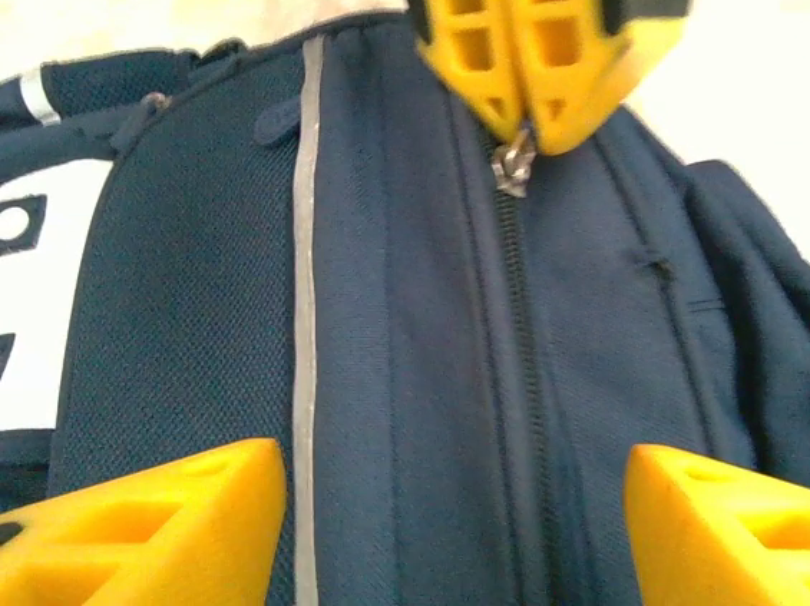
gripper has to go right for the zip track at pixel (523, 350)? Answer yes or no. Yes
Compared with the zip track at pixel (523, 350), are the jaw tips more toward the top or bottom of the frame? The jaw tips are closer to the bottom edge than the zip track at pixel (523, 350).
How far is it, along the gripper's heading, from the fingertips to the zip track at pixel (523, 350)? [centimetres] 3.4 cm in the pointing direction.
